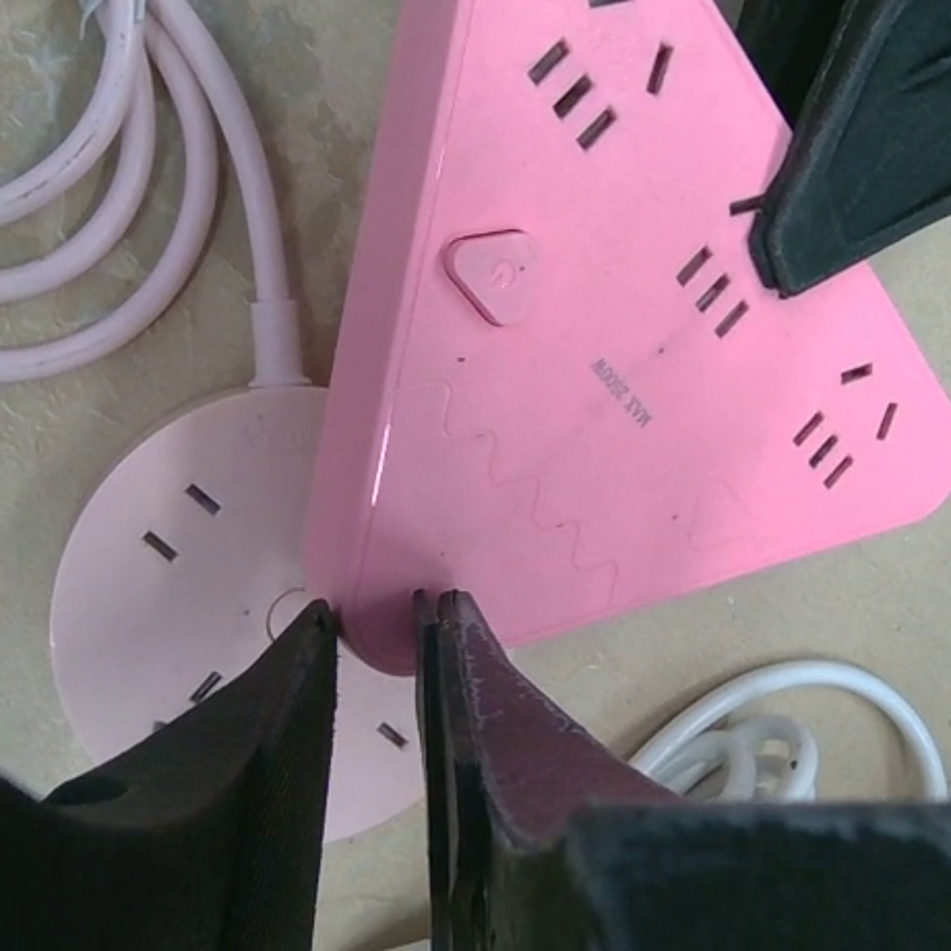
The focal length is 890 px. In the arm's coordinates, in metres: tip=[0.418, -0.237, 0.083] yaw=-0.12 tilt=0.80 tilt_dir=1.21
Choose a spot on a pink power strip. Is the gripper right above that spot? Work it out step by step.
Pink power strip: at (584, 375)
Going straight down, the gripper lands at: (392, 608)
Error right in the picture ≈ 0.032 m
Error up in the picture ≈ 0.039 m
Picture right, in the arm's axes = (cos(yaw), sin(yaw)) = (cos(-0.12), sin(-0.12)) = (0.993, -0.120)
Picture up, in the arm's axes = (-sin(yaw), cos(yaw)) = (0.120, 0.993)
Move = error right × picture right + error up × picture up = 0.032 × (0.993, -0.120) + 0.039 × (0.120, 0.993) = (0.036, 0.035) m
Target = tip + move = (0.418, -0.237) + (0.036, 0.035) = (0.454, -0.202) m
Distance to move = √(0.036² + 0.035²) = 0.050 m
Lined up (within 0.02 m)? 0.050 ≥ 0.02, so no
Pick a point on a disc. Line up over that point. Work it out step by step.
Disc: at (168, 600)
Going straight down, the gripper lands at: (392, 608)
Error right in the picture ≈ -0.039 m
Error up in the picture ≈ -0.012 m
Picture right, in the arm's axes = (cos(yaw), sin(yaw)) = (cos(-0.12), sin(-0.12)) = (0.993, -0.120)
Picture up, in the arm's axes = (-sin(yaw), cos(yaw)) = (0.120, 0.993)
Move = error right × picture right + error up × picture up = -0.039 × (0.993, -0.120) + (-0.012) × (0.120, 0.993) = (-0.040, -0.007) m
Target = tip + move = (0.418, -0.237) + (-0.040, -0.007) = (0.378, -0.244) m
Distance to move = √((-0.040)² + (-0.007)²) = 0.041 m
Already lined up (within 0.02 m)? 0.041 ≥ 0.02, so no
